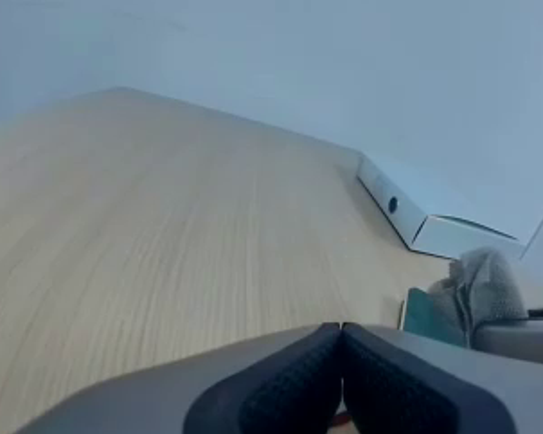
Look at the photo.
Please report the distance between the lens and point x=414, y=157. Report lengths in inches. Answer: The depth is 37.9 inches.
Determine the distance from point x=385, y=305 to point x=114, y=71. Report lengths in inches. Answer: Looks like 40.5 inches.
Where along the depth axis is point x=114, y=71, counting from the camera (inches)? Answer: 32.0 inches from the camera.
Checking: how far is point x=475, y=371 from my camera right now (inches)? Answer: Somewhere near 2.2 inches.
